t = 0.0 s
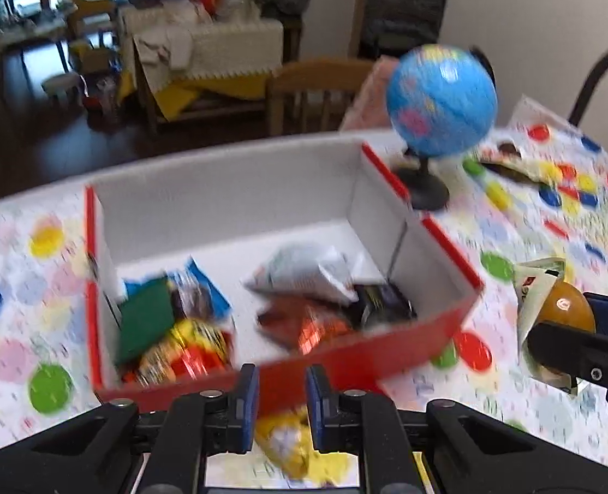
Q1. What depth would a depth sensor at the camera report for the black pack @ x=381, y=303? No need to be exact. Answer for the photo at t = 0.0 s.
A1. 359 mm

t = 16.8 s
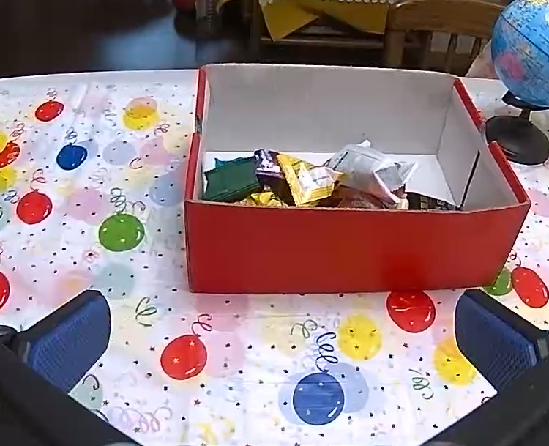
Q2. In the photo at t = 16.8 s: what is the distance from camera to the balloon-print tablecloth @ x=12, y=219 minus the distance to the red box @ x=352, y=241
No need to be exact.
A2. 89 mm

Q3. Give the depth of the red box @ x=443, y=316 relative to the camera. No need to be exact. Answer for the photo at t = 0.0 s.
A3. 271 mm

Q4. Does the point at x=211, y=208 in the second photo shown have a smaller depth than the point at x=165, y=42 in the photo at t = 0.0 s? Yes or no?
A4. yes

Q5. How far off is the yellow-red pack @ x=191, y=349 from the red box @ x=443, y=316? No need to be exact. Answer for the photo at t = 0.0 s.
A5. 178 mm

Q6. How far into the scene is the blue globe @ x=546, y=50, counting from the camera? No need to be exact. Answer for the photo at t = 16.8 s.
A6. 522 mm

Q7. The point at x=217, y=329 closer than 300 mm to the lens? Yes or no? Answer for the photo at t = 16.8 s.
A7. no

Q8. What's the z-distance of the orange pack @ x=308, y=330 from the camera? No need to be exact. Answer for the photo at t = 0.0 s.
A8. 306 mm

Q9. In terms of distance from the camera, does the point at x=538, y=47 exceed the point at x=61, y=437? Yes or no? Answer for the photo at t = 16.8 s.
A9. yes

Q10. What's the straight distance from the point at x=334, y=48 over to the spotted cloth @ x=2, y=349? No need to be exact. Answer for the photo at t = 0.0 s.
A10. 2202 mm

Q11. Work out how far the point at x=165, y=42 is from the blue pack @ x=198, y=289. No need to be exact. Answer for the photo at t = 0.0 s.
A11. 1661 mm

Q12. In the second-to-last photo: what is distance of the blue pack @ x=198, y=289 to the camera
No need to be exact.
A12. 325 mm

